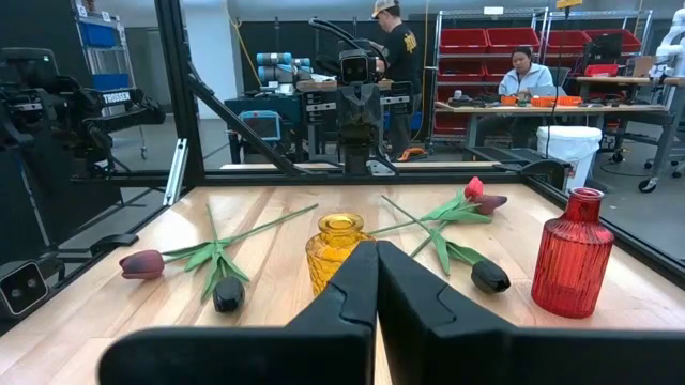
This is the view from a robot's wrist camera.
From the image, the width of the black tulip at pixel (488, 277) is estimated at 4 cm.
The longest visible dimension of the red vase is 13 cm.
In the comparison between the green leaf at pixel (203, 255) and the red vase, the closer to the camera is the red vase.
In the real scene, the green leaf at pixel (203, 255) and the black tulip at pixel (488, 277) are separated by 35 cm, point to point.
